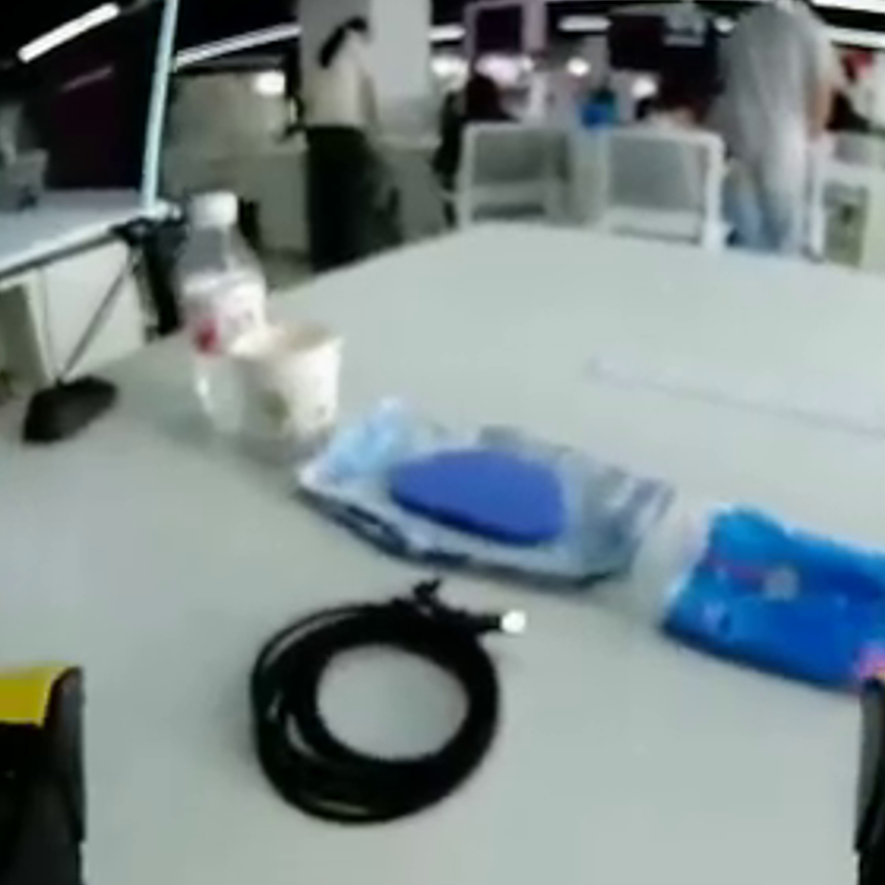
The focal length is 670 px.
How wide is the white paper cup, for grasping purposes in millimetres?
67 millimetres or so.
